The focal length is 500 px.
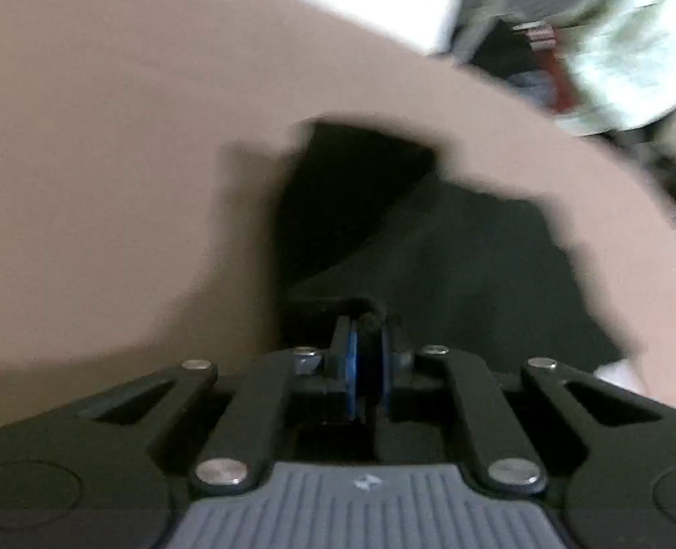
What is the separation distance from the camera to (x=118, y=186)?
0.734 ft

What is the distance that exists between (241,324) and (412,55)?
1.463 ft

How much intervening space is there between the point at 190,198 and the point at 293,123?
11.7cm

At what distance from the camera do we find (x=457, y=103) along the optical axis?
518 millimetres

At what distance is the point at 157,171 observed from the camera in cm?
24.3

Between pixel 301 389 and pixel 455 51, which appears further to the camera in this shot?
pixel 455 51

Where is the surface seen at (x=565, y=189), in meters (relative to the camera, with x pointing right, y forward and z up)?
(0.260, 0.525, 0.094)

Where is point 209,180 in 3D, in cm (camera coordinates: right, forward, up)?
(-6.9, 25.9, 5.0)

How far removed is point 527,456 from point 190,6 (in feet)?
1.362

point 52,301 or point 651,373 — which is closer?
point 52,301

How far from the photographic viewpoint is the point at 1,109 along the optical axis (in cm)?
20.7

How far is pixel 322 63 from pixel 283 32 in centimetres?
5.0

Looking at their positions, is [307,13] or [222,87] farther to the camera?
[307,13]

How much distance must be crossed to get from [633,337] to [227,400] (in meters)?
0.430

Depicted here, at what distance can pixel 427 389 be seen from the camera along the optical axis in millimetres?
100

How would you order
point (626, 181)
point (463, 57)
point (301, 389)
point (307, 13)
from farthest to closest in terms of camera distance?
point (463, 57)
point (626, 181)
point (307, 13)
point (301, 389)

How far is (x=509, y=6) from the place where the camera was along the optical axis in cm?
81.5

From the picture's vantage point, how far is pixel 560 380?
0.088 m

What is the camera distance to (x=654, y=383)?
14.61 inches

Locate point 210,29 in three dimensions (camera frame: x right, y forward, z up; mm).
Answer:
(-104, 353, 192)

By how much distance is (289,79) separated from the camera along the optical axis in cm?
36.7

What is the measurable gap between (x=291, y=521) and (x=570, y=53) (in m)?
1.189

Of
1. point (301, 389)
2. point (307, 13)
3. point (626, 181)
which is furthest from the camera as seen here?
point (626, 181)
